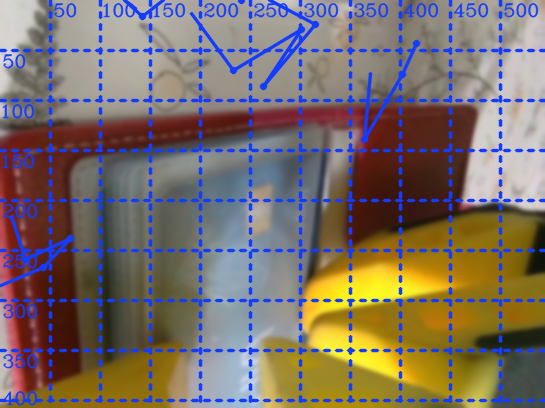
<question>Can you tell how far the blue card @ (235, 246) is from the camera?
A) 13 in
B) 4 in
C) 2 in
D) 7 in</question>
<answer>B</answer>
